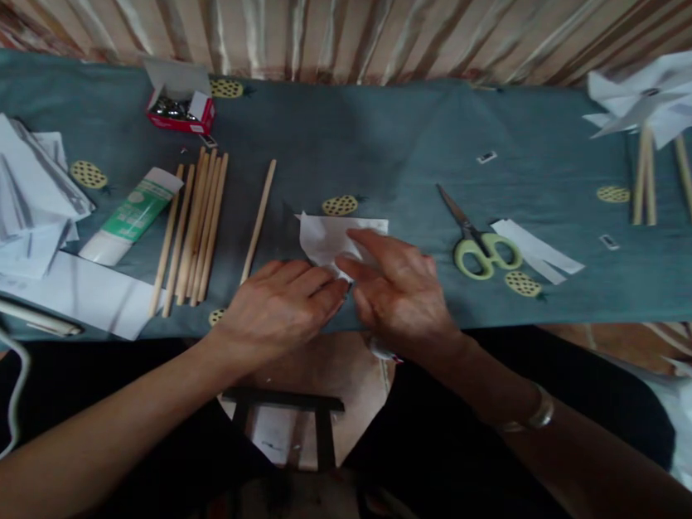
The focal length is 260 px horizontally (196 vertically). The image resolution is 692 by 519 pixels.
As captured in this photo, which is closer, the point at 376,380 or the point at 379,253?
the point at 379,253

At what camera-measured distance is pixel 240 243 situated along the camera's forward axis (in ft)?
0.778

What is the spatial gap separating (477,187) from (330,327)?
0.831 ft

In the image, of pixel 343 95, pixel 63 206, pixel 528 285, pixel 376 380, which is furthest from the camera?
pixel 376 380

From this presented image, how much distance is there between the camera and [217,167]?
23.9 cm

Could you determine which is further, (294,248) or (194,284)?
(294,248)

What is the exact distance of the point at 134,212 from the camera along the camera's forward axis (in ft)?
0.617

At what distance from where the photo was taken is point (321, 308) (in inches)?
7.22

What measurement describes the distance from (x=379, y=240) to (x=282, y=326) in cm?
12.1

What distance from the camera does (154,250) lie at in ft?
0.701

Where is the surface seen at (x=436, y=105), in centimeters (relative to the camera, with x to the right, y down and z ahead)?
(9.4, -22.2, 32.1)

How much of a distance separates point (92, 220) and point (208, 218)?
0.349 ft

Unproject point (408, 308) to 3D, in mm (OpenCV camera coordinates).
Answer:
(43, 47, 208)

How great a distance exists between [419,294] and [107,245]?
258 millimetres

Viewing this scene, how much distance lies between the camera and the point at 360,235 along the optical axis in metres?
0.239

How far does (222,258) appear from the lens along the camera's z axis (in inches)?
9.10

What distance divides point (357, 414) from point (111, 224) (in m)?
0.771

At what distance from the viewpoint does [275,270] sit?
20.5 cm

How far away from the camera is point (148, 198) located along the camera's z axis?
0.192 m

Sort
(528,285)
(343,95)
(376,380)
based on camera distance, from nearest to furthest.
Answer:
(343,95), (528,285), (376,380)

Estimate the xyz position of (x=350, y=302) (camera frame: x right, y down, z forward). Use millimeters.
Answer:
(4, 54, 260)

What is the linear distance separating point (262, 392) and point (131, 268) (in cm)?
59.9

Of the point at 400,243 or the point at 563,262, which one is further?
the point at 563,262
